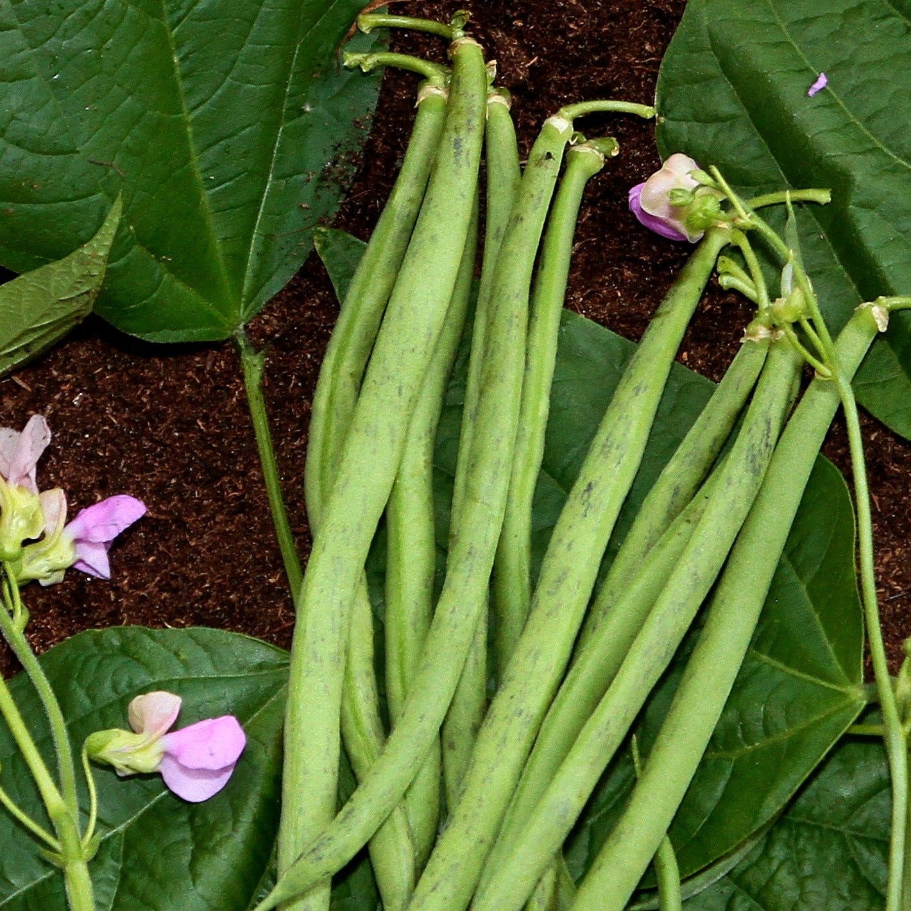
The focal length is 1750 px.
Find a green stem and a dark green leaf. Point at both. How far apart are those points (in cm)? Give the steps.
Green stem: at (269, 455), depth ≈ 30.2 cm
Dark green leaf: at (789, 629), depth ≈ 28.0 cm
Offset across the image ≈ 9.0 cm
Depth offset = 30.2 - 28.0 = 2.2 cm
Straight-line distance = sqrt(offset across the image^2 + depth offset^2) = sqrt(9.0^2 + 2.2^2) = 9.3 cm
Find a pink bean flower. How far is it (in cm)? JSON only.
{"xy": [169, 749], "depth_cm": 27.7}
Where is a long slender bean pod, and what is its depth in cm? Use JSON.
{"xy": [374, 466], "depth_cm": 27.5}
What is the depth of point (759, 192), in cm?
29.8
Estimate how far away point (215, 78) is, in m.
0.297
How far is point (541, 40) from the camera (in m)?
0.308
